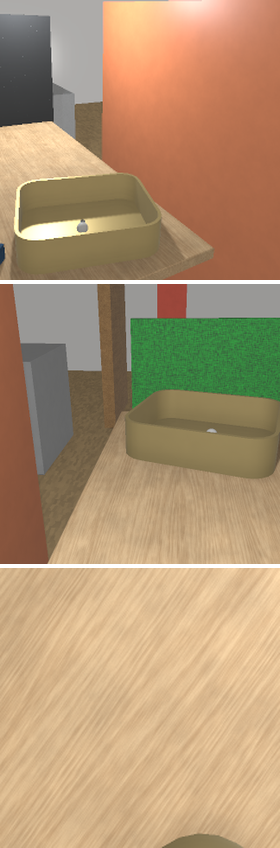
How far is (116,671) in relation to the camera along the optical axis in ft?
1.22

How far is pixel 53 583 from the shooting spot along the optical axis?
356 millimetres

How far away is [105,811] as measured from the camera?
14.59 inches

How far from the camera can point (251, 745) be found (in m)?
0.40

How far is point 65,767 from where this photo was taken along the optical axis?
0.36m

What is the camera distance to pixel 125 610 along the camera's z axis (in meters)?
0.37
